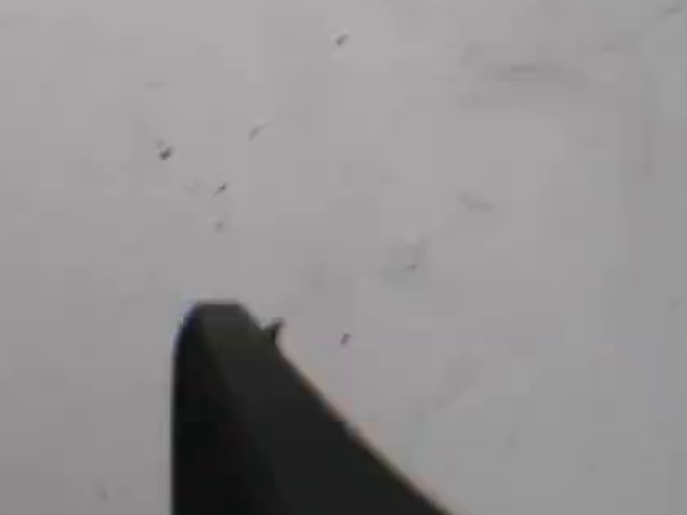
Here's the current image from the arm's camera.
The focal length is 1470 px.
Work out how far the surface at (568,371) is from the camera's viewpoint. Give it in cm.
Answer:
Roughly 29.9 cm.
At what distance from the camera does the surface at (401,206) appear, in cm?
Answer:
Close to 29.1 cm.
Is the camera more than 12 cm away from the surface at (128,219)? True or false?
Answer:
true
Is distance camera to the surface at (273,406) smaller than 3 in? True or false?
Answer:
false
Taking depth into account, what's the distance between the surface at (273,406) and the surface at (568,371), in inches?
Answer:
Estimated: 8.0 in.
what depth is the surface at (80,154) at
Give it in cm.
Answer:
Maybe 27.1 cm.
